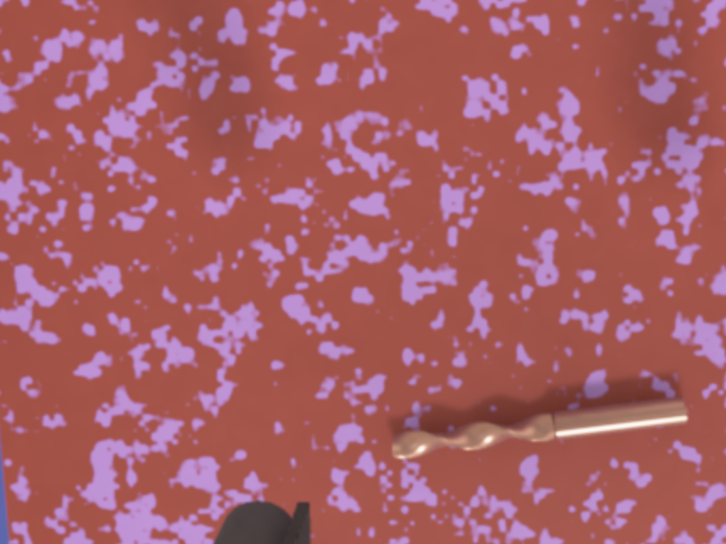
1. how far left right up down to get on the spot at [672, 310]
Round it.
3 cm right; 2 cm up.
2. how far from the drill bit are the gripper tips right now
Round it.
About 5 cm.
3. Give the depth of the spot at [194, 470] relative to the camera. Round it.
About 23 cm.
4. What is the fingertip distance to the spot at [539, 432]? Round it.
About 5 cm.
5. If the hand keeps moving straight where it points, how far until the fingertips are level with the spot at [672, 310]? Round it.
About 6 cm.
